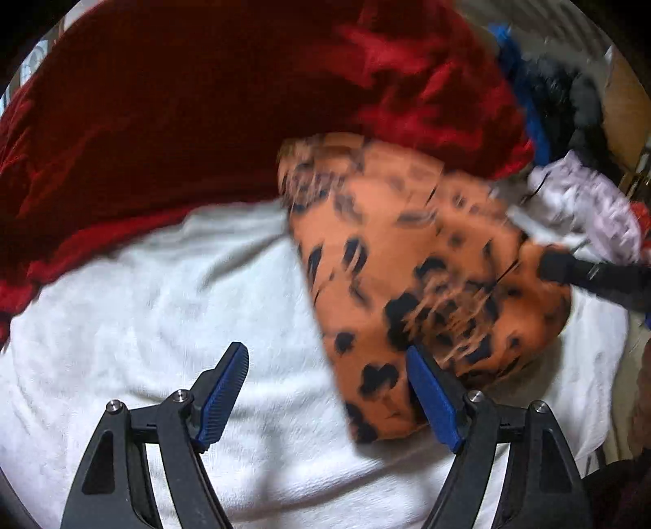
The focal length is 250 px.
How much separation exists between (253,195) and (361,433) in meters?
0.262

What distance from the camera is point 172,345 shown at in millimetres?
167

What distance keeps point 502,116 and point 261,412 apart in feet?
1.841

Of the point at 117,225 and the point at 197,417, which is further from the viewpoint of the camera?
the point at 117,225

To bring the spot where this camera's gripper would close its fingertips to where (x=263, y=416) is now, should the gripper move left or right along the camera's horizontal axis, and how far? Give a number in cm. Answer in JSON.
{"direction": "left", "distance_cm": 4.0}

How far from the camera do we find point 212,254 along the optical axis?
0.730 feet

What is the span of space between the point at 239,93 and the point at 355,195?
0.737ft

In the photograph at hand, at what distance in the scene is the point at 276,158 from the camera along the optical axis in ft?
0.911

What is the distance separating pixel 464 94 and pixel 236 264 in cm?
46.9

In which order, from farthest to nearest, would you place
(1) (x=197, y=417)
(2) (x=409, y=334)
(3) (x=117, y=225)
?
(3) (x=117, y=225) → (2) (x=409, y=334) → (1) (x=197, y=417)

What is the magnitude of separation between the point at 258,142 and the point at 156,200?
14.2cm

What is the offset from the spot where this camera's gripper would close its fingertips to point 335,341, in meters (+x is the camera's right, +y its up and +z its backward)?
(0.006, -0.001, -0.013)

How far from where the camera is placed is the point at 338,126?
295 mm

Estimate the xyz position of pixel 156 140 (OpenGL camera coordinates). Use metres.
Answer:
(-0.206, 0.171, -0.218)

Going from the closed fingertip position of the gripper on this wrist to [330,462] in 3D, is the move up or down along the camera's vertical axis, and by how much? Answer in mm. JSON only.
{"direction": "down", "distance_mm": 79}

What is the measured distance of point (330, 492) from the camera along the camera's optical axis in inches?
4.56

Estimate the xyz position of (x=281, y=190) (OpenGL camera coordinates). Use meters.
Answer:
(-0.042, 0.086, -0.227)

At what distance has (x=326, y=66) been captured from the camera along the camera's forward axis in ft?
0.895

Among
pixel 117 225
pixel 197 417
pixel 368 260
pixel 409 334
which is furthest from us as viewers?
pixel 117 225

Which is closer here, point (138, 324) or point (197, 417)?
point (197, 417)

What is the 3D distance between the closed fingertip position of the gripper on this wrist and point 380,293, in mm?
44

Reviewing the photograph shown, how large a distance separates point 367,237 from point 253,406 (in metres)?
0.136

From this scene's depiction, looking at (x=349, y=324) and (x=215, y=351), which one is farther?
(x=215, y=351)

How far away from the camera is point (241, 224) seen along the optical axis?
0.244 metres

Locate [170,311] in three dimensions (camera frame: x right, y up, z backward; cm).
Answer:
(-13.3, -2.7, -18.5)

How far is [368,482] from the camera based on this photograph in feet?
0.398

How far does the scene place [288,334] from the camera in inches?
7.24
